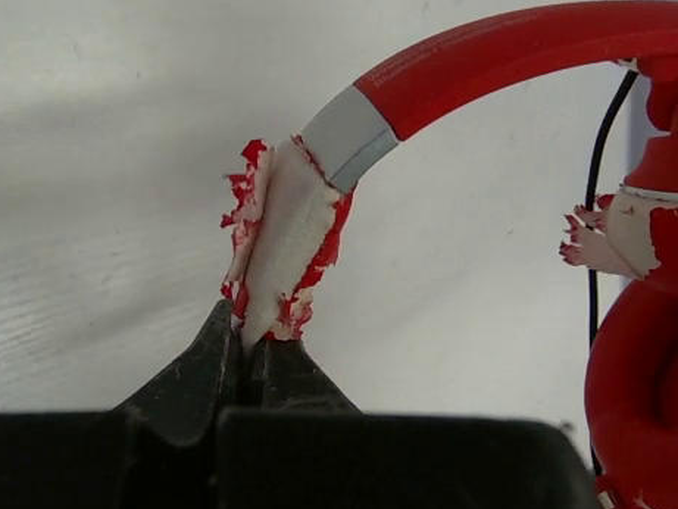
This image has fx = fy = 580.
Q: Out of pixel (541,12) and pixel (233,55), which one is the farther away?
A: pixel (233,55)
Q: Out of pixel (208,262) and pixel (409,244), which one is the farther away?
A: pixel (409,244)
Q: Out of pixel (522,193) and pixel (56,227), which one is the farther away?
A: pixel (522,193)
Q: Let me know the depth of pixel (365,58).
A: 333 millimeters
